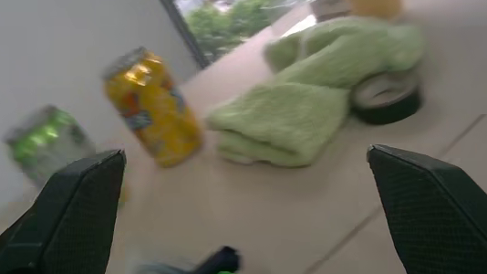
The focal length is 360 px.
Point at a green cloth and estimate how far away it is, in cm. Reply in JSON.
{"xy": [282, 121], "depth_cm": 27.5}
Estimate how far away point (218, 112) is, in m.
0.319
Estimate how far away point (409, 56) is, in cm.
26.6
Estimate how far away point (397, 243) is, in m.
0.087
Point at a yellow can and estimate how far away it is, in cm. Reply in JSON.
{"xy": [142, 91], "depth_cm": 29.5}
